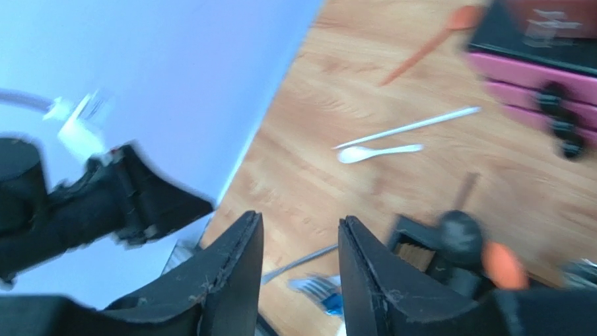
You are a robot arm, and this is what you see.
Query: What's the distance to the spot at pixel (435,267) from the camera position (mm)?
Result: Around 440 mm.
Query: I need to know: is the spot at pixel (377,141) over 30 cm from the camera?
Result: Yes.
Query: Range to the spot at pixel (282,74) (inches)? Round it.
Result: Around 35 in.
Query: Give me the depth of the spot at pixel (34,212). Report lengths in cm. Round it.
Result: Around 35 cm.
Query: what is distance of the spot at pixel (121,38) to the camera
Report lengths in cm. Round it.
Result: Around 72 cm.
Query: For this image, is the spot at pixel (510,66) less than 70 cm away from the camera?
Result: Yes.
